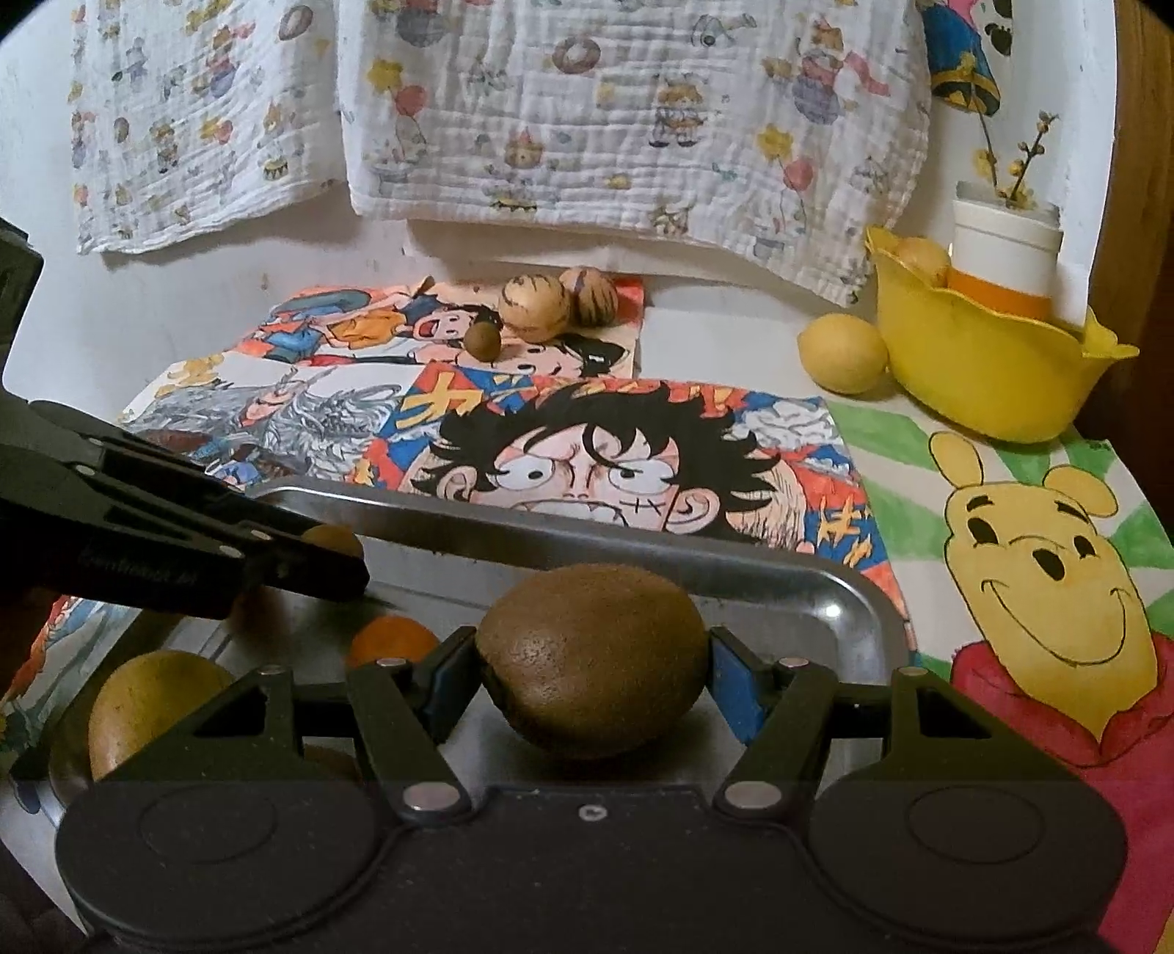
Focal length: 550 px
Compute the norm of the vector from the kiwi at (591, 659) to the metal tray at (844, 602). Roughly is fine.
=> 119 millimetres
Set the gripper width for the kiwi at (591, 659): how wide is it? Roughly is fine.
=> 55 millimetres
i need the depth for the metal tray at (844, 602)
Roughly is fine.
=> 189 millimetres
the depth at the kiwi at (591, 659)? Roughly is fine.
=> 117 millimetres
